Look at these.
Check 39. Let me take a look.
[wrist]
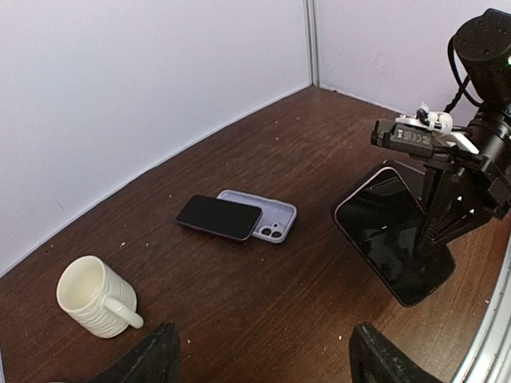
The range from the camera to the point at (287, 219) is forty-four centimetres.
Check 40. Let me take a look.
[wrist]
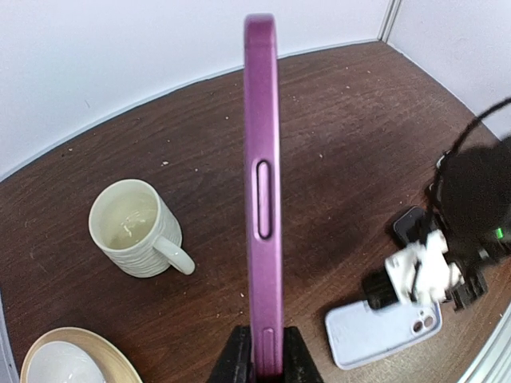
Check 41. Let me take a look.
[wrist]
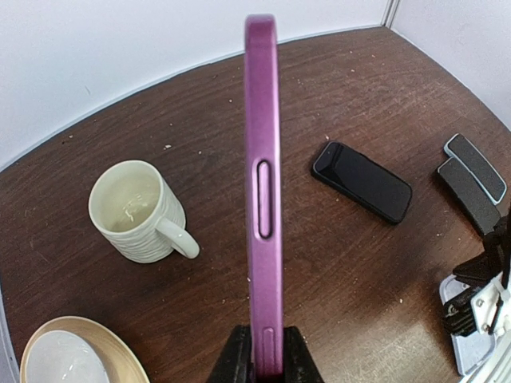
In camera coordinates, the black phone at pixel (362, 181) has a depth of thirty-six centimetres.
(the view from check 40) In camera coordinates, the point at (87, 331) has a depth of twenty-five centimetres.
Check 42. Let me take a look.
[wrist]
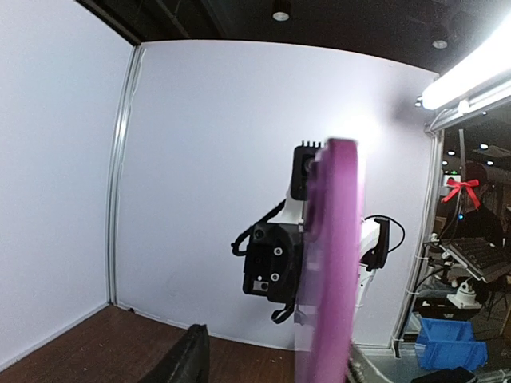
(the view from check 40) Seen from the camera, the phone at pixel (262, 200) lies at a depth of six centimetres.
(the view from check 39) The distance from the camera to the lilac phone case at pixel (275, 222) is forty-four centimetres.
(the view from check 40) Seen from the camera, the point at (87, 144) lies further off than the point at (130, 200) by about twelve centimetres.
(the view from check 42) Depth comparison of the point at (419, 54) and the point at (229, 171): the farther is the point at (419, 54).
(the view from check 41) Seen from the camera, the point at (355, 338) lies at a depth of twenty-seven centimetres.
